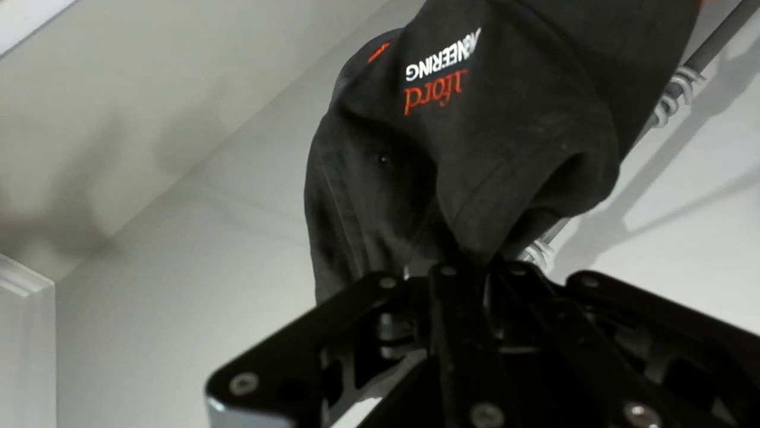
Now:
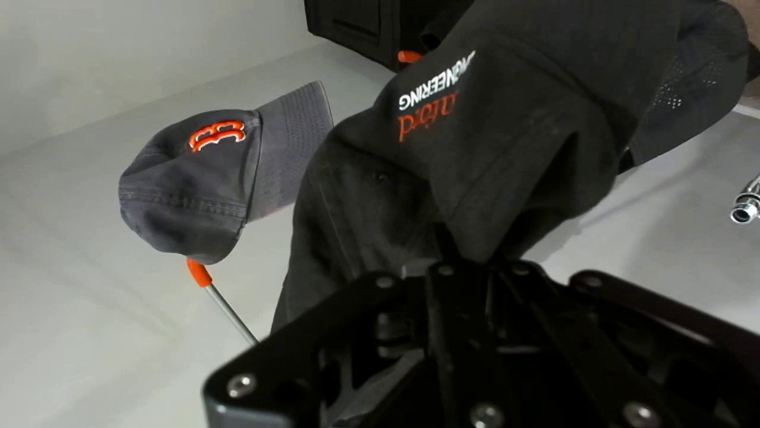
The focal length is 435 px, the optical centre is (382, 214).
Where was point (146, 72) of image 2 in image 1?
[279, 58]
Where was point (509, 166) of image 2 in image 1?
moved
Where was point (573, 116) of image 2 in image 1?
moved
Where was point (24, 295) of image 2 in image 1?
[255, 254]
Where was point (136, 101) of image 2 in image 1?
[279, 86]
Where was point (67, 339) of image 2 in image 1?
[296, 277]
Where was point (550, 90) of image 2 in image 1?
moved
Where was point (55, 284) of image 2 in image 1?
[273, 241]
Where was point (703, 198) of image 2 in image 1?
out of view
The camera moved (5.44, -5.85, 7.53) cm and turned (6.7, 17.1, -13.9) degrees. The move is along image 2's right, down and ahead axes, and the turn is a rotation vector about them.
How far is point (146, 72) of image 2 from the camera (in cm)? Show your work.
Match in image 1: (279, 58)
Lens distortion: small
Without the rotation = (279, 58) rotated by (-6.7, -17.1, 13.9) degrees = (175, 62)
Parallax in x = 175 - 146 = 29 px
Pixels from centre = 175 - 382 = -207 px
Depth = (focal length * move right - pixels from centre * move ahead) / parallax = (435 * 5.44 - (-207) * 7.53) / 29 = (2366.4 - (-1558.71)) / 29 = 3925.11 / 29 = 135.3 cm
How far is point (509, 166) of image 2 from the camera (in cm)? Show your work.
Match in image 1: it moved, so can't triangulate
Depth by eye ≈ 13.5 cm
